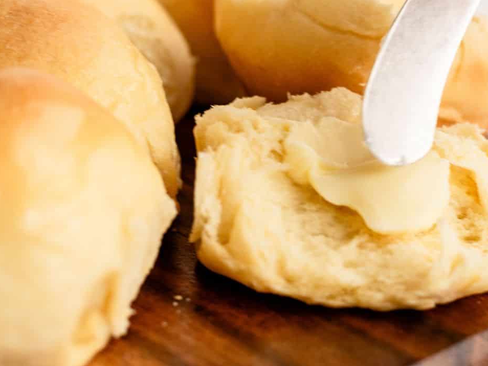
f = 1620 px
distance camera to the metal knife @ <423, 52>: 35.5 centimetres.
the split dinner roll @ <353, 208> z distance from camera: 33.7 centimetres.
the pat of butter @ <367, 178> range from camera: 33.9 centimetres.
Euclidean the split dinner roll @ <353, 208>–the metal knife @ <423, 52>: 4.1 centimetres.
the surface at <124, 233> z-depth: 30.9 centimetres.
